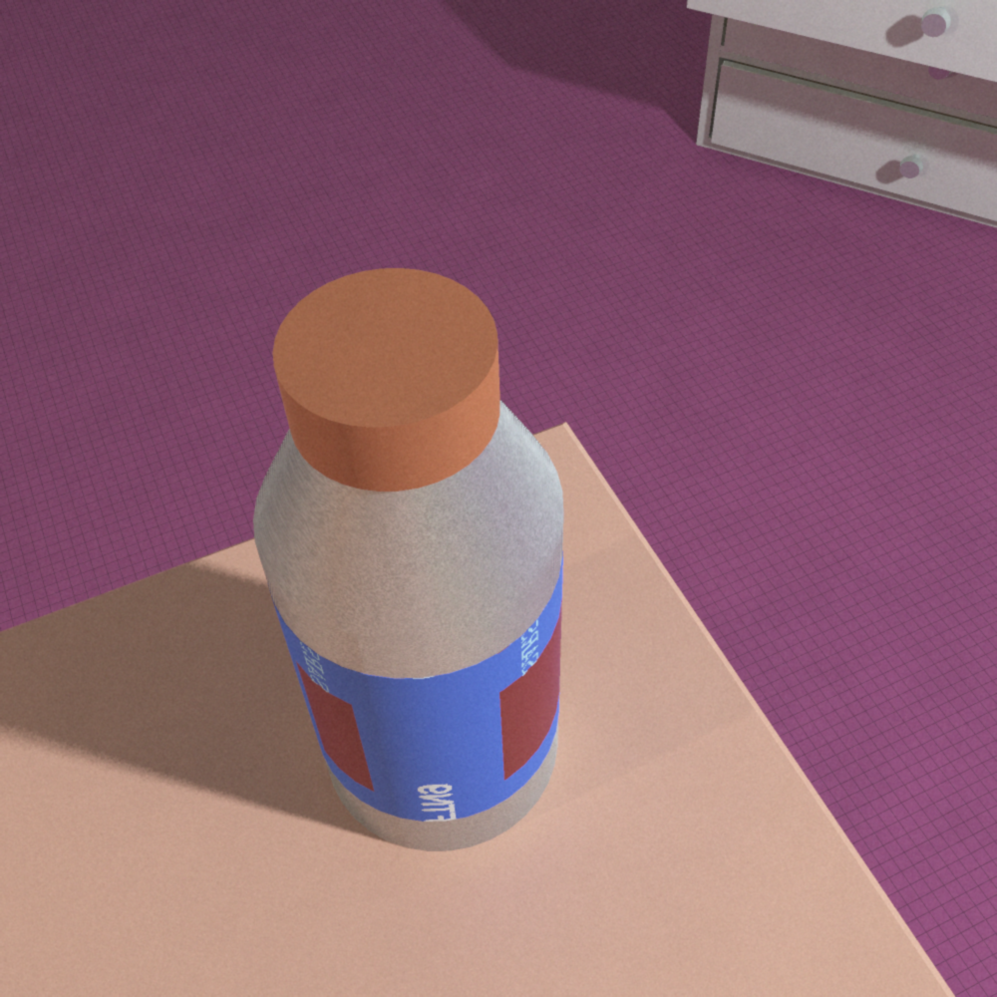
In terms of distance to the camera, between the spot at pixel 213,42 and the spot at pixel 361,480 the larger belongs to the spot at pixel 213,42.
In terms of distance to the camera, between the spot at pixel 460,809 and the bottle located at 415,559 the larger belongs to the spot at pixel 460,809.
In terms of distance to the camera, between the spot at pixel 667,358 and the spot at pixel 411,628 the larger belongs to the spot at pixel 667,358.
In terms of distance to the camera, between the spot at pixel 867,456 and the spot at pixel 450,487 the larger belongs to the spot at pixel 867,456.
The distance of the spot at pixel 361,480 from the bottle located at 415,559 is about 15 millimeters.
The Euclidean distance from the spot at pixel 460,809 to the spot at pixel 867,456 measures 1135 millimeters.
The estimated distance from the spot at pixel 450,487 to the spot at pixel 213,42 is 1851 millimeters.
